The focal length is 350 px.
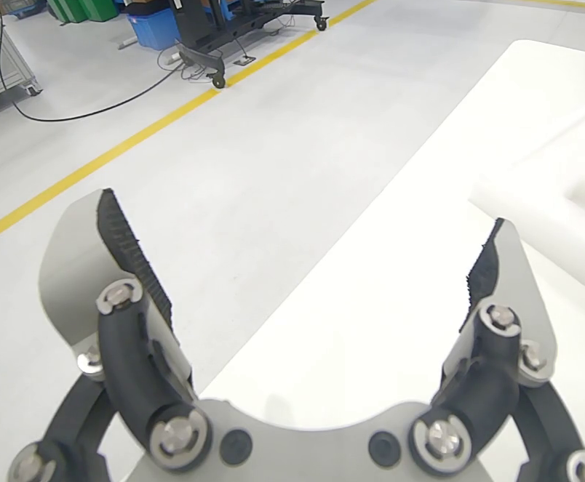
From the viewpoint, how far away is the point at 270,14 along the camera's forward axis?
2.255 m

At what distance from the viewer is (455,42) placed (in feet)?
6.316

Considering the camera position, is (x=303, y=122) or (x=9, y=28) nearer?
(x=303, y=122)

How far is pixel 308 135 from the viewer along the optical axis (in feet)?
4.977

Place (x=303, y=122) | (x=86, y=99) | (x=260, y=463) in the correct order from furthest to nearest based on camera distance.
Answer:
1. (x=86, y=99)
2. (x=303, y=122)
3. (x=260, y=463)

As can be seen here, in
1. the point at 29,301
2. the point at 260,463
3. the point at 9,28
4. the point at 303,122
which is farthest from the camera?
the point at 9,28

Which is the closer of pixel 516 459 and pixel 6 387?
pixel 516 459

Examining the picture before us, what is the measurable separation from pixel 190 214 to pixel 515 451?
1224mm

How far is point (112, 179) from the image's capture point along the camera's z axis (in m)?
1.521

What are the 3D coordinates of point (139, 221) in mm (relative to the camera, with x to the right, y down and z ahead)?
(-574, -74, 1330)

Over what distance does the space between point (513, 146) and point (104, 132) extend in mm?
1927

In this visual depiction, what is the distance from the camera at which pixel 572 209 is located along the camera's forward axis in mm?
302

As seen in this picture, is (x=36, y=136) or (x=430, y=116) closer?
(x=430, y=116)

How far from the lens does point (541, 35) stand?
1.848 meters

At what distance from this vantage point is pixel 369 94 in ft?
5.502

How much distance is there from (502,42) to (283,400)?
239.6cm

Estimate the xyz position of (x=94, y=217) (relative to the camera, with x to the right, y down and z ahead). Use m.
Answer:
(-0.055, -0.007, 0.098)

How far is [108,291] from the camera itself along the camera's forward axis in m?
0.088

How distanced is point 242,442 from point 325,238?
3.561ft

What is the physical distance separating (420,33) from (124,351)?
2.575m

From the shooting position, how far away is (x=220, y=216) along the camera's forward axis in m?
1.281

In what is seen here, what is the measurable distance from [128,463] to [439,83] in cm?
190.6

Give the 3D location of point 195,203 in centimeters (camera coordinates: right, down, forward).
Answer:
(-37.0, -14.2, 134.1)
